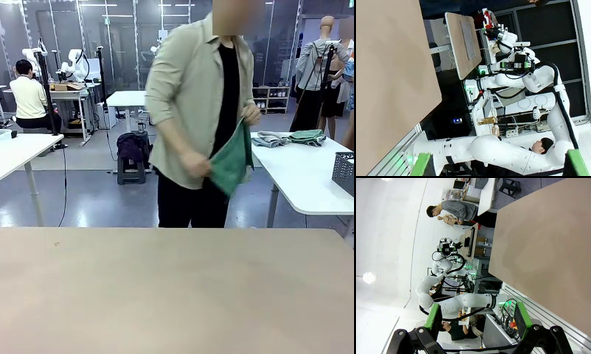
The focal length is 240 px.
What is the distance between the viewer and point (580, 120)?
15.107ft

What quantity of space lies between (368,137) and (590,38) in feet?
14.234

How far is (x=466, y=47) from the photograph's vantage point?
2.289 metres

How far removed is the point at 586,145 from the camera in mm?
3773

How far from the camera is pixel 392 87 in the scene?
0.768 meters

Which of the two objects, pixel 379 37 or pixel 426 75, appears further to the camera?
pixel 426 75

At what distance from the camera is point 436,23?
3.570m

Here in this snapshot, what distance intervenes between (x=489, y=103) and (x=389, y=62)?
6.651 ft

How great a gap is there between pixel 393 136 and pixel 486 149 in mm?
388

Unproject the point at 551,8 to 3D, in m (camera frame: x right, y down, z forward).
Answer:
(1.492, -1.575, 4.270)

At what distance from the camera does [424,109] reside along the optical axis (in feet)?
3.211

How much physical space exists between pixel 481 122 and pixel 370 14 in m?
1.715

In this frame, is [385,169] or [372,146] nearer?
[372,146]

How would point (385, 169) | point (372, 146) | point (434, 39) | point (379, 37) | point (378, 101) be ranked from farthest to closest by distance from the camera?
point (434, 39), point (385, 169), point (379, 37), point (378, 101), point (372, 146)

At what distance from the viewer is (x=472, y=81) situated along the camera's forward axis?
7.089 feet

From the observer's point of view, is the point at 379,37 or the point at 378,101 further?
the point at 379,37

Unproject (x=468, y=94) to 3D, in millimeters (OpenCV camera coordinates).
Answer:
(-45, 62, 2150)

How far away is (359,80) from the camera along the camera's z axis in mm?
604

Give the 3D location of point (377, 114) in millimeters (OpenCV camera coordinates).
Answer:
(-284, 75, 656)

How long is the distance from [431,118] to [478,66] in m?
0.892

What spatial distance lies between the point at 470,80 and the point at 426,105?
1181mm

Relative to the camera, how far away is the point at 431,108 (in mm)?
1043

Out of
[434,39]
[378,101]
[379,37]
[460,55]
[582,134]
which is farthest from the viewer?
[582,134]
